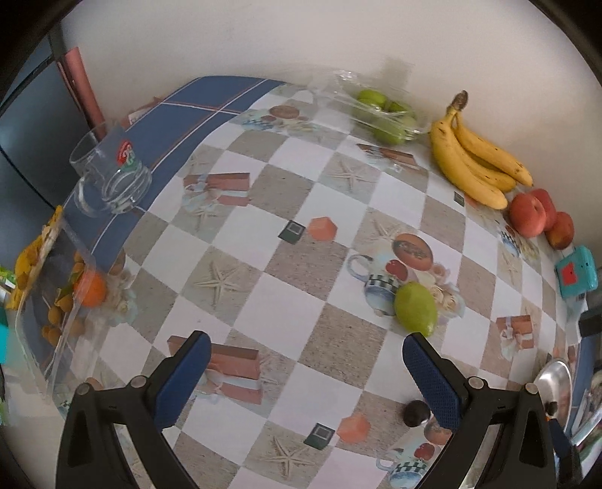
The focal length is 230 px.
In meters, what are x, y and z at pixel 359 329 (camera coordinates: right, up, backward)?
(0.051, -0.060, -0.204)

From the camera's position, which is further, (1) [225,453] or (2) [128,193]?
(2) [128,193]

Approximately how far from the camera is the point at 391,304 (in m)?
0.214

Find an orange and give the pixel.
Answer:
(90, 288)

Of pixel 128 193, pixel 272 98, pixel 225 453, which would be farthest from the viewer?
pixel 272 98

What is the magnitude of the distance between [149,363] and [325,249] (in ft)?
0.715

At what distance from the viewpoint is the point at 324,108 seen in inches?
13.03

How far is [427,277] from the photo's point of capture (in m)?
0.226

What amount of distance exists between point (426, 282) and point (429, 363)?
6.48 inches

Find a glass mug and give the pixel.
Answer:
[109, 169]

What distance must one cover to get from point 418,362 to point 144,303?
0.814 feet

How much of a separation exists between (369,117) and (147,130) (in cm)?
39.8

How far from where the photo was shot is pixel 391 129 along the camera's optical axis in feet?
0.875

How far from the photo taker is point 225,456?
15.1cm

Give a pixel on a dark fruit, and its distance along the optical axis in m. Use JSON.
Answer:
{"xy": [415, 413], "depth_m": 0.158}

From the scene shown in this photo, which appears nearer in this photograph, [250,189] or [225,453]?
[225,453]

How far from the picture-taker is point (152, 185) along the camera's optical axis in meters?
0.258

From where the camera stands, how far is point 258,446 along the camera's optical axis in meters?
0.158

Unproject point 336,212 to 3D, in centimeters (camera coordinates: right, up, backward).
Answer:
(3.4, 5.7, -24.8)

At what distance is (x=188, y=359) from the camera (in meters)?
0.081

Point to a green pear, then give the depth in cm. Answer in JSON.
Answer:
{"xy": [415, 310], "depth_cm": 18.1}
